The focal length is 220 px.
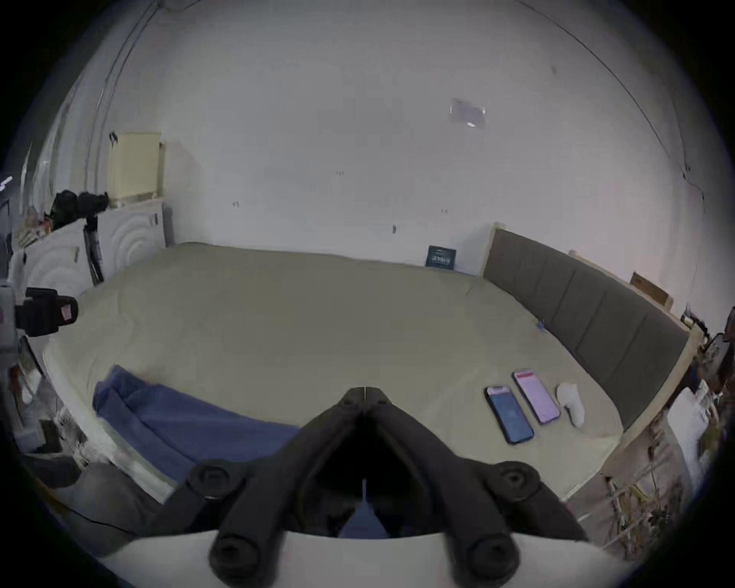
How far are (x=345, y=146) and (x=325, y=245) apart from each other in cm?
57.9

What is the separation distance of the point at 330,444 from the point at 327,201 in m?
1.219

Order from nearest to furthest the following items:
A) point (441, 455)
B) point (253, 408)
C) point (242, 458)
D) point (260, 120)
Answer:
point (441, 455) < point (242, 458) < point (253, 408) < point (260, 120)

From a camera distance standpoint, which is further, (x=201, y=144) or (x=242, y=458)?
(x=201, y=144)

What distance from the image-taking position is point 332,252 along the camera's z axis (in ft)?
4.089

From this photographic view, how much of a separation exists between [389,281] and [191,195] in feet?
4.700

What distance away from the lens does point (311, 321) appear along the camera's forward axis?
573 mm

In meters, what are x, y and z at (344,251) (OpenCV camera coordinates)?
(-0.134, -0.251, 1.245)

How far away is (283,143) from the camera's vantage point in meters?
0.969

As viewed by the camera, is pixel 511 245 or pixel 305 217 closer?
pixel 511 245

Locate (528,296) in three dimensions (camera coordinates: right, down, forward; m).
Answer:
(0.679, 0.007, 0.760)

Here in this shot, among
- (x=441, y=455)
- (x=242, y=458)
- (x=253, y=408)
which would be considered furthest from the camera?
(x=253, y=408)

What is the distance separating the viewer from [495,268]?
1053mm

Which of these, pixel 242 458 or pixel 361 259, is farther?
pixel 361 259

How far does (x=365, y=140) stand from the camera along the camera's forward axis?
3.214 ft

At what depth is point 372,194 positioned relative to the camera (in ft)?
3.646

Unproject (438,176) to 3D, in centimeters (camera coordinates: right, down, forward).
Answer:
(39.5, -66.0, 106.0)

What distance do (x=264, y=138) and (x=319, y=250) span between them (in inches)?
30.21

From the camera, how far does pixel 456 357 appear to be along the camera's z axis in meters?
0.504

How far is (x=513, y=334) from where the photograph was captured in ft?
1.971

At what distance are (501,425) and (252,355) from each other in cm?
53.8

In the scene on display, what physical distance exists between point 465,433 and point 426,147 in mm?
1264

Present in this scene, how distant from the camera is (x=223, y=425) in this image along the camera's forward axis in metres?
0.259
